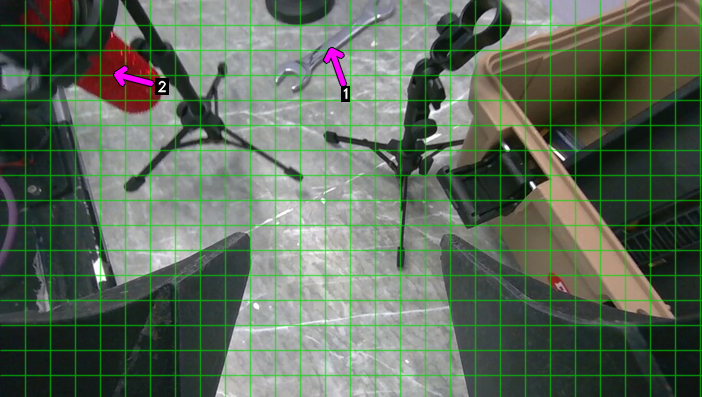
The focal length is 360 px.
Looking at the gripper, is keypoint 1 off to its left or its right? Left!
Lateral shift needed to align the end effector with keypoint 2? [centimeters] Close to 13.1 cm left.
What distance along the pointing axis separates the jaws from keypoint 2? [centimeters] 10.0 cm forward.
